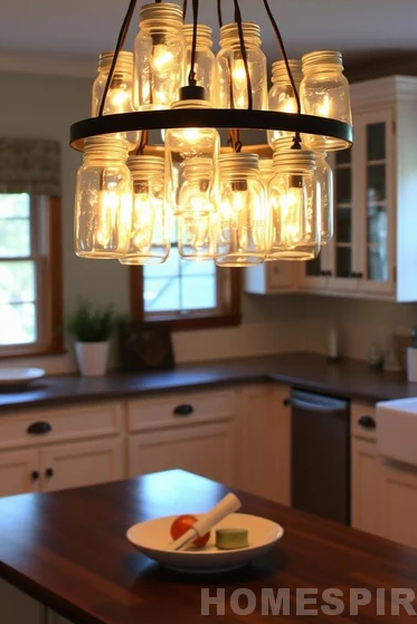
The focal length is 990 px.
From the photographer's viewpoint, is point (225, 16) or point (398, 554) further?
point (225, 16)

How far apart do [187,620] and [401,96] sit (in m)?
3.23

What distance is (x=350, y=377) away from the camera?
4.83 meters

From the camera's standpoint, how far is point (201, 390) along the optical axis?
4783 mm

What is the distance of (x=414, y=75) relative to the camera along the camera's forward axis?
16.4 feet

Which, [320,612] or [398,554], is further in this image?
[398,554]

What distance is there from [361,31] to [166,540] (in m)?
2.65

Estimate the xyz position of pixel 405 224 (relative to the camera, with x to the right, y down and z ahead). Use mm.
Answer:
(938, -416, 4693)

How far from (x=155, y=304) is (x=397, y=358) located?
1315 mm

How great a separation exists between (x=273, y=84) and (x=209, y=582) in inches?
43.9

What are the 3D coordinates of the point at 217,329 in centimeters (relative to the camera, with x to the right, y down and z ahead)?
(5, 10, 553)

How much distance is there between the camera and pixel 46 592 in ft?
7.04

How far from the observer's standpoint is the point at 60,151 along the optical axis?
4.94m

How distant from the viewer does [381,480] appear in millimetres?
4242

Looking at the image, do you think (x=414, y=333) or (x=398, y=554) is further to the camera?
(x=414, y=333)

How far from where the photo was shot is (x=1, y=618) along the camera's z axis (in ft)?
8.68

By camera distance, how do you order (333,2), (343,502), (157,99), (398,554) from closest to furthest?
(157,99) → (398,554) → (333,2) → (343,502)

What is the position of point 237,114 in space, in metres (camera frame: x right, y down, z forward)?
(0.05, -0.34, 1.67)

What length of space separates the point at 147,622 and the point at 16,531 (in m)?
0.69

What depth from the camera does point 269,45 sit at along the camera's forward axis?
4642 millimetres

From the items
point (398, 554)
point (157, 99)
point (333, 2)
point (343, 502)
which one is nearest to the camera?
point (157, 99)

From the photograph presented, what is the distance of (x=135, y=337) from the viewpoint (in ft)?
16.9

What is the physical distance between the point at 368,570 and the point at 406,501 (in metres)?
1.90
